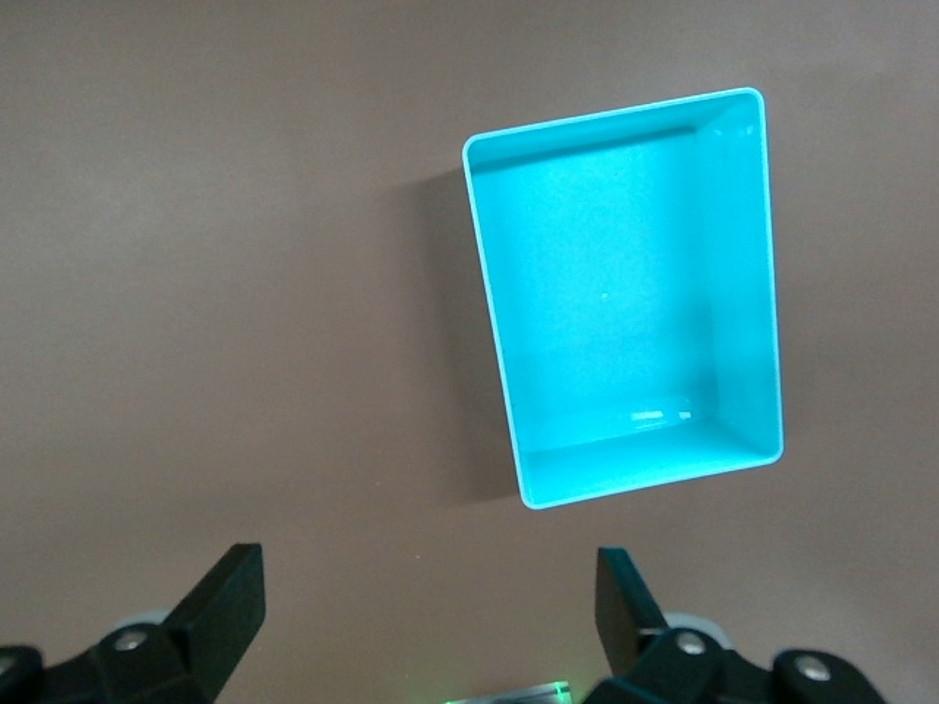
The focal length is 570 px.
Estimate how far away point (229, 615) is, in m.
0.128
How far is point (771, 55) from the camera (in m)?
0.531
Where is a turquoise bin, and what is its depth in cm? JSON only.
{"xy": [624, 238], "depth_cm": 55.7}
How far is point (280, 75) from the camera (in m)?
0.514
